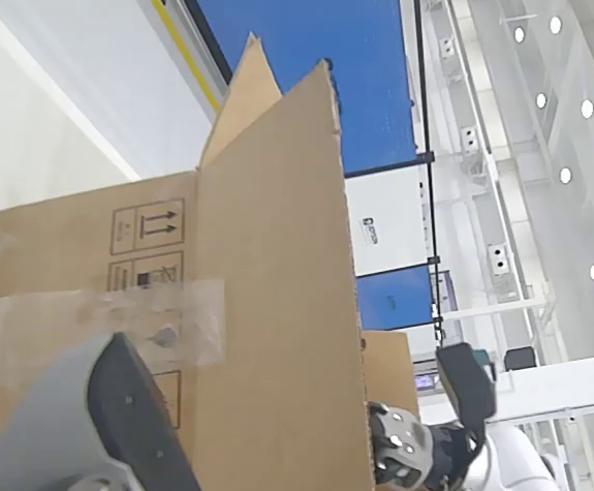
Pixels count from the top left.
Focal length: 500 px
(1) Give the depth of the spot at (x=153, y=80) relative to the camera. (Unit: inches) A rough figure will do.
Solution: 88 inches
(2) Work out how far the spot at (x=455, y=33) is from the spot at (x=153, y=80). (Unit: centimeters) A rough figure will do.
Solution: 643 centimeters
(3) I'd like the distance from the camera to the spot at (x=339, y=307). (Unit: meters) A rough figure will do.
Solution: 0.24 meters
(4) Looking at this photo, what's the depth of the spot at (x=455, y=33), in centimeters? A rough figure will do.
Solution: 747 centimeters
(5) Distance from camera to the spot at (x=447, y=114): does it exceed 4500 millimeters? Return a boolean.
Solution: true
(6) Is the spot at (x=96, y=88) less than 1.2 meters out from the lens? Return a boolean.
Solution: false
